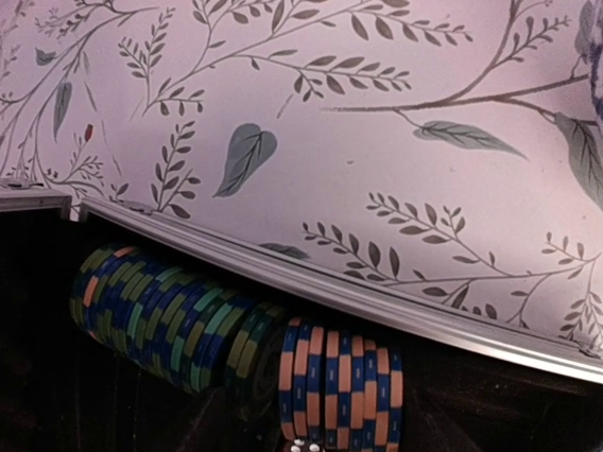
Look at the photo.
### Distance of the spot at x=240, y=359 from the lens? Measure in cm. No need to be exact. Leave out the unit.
9

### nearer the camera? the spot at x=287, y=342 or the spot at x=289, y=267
spot at x=287, y=342

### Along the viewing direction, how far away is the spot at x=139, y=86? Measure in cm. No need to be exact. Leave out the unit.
15

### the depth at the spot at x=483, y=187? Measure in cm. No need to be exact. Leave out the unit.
11

